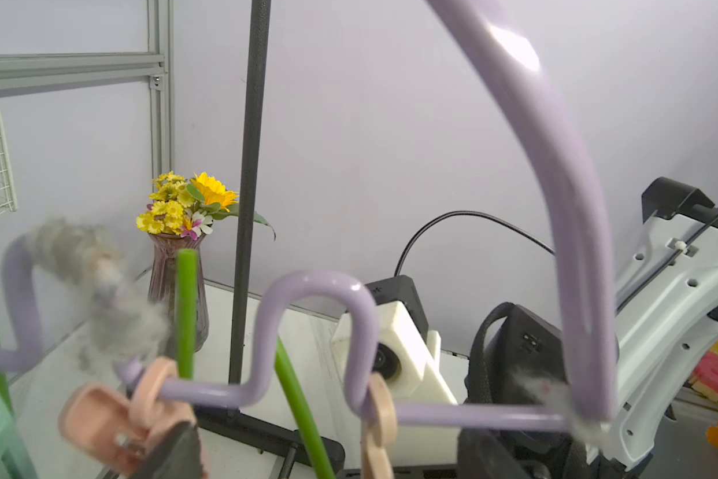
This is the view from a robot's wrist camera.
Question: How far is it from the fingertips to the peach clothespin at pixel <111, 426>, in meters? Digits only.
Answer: 0.058

